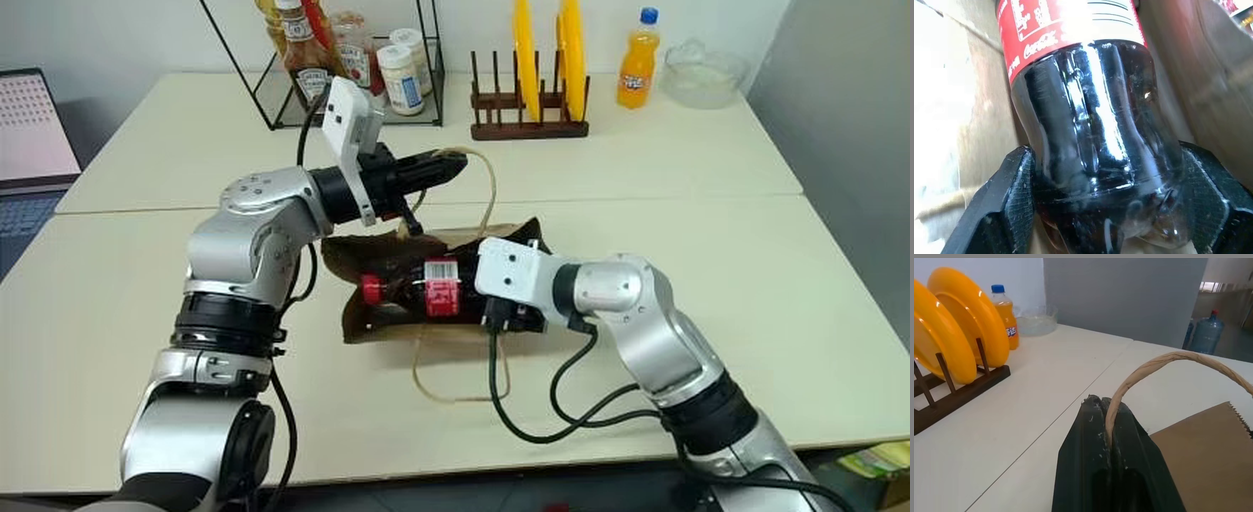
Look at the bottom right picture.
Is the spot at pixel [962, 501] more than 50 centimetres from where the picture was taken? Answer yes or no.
no
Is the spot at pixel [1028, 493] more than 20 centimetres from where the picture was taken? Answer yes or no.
yes
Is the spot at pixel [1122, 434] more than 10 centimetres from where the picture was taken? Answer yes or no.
no
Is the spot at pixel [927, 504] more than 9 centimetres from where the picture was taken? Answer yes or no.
yes
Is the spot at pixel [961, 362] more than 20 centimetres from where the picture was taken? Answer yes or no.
yes
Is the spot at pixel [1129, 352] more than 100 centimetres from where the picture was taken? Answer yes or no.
no
